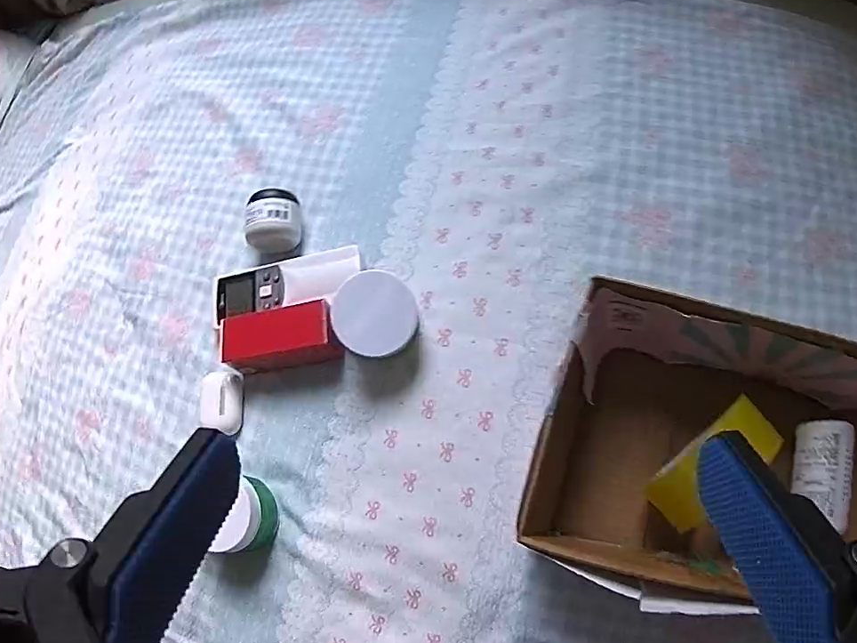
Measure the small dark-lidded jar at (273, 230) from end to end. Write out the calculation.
Real span: about 6.6 cm
Edge pixels: (273, 188), (273, 258)
Span in the image = 258 - 188 = 70 px
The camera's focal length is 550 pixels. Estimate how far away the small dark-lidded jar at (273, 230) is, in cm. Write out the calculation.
Distance = focal length * real span / span in the image = 550 * 6.6 / 70 = 51.9 cm
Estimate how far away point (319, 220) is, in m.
0.503
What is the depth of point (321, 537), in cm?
38.7
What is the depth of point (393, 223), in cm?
48.8
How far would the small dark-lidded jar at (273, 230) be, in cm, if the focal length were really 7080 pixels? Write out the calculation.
Distance = focal length * real span / span in the image = 7080 * 6.6 / 70 = 667.5 cm
